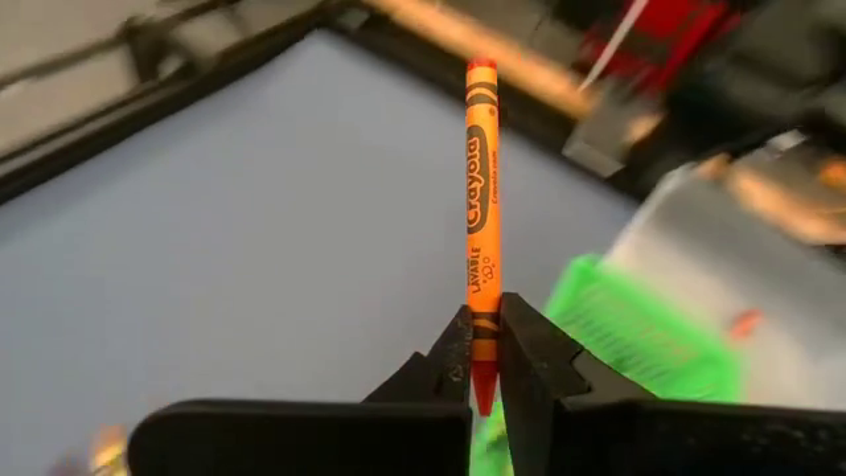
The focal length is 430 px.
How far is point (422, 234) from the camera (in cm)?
31.4
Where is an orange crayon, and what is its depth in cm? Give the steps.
Location: (483, 218)
Endpoints: (482, 60), (484, 417)
Apparent size = sqrt((484 - 482)^2 + (417 - 60)^2) = 357 px
True size: about 9.0 cm
Distance from the camera = focal length * true size / apparent size = 430 * 9.0 / 357 = 10.8 cm
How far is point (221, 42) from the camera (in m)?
0.354
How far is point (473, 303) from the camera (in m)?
0.101
